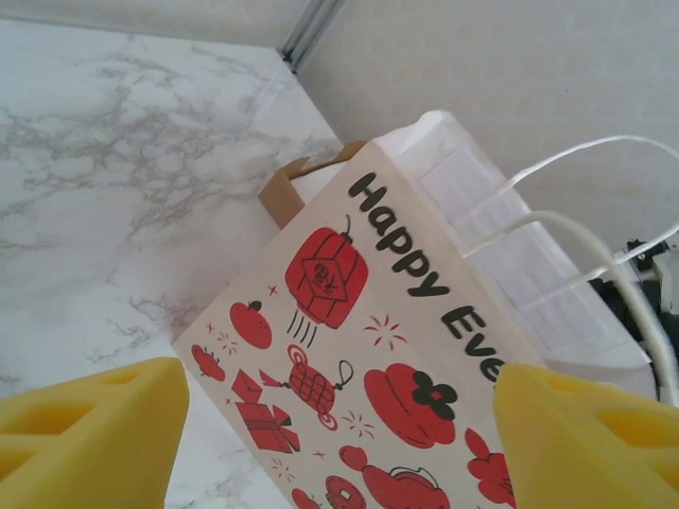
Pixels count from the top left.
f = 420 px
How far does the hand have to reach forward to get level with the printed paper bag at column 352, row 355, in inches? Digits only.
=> 4.3
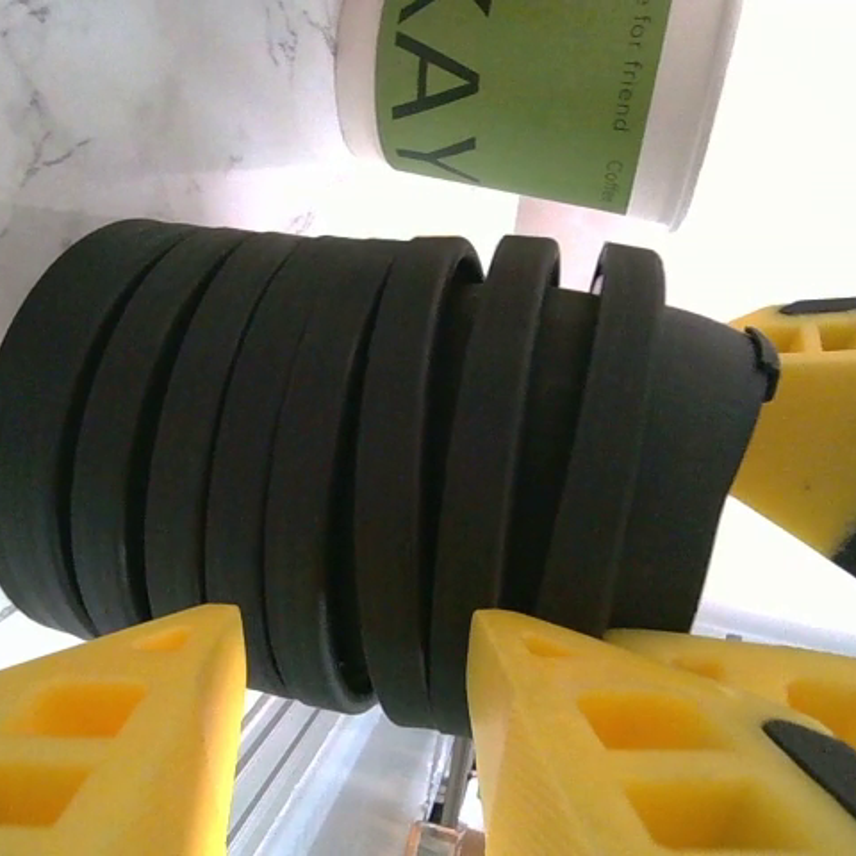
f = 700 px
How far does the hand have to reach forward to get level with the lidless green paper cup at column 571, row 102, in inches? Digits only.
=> 5.6
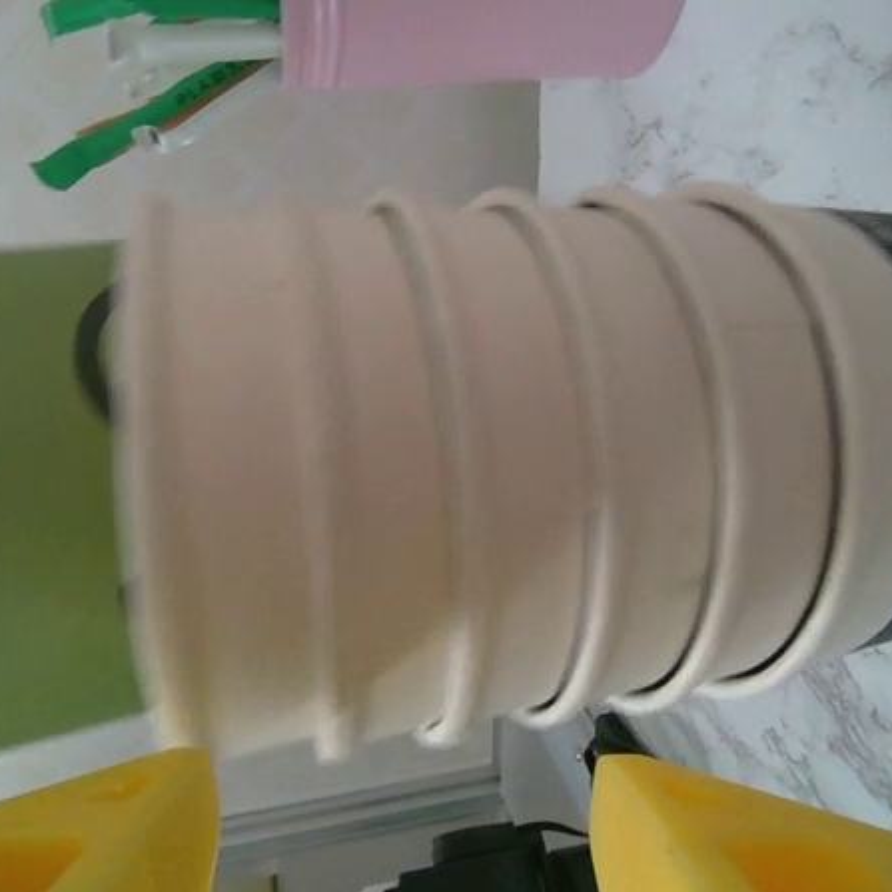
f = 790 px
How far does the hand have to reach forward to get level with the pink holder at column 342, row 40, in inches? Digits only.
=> 10.5
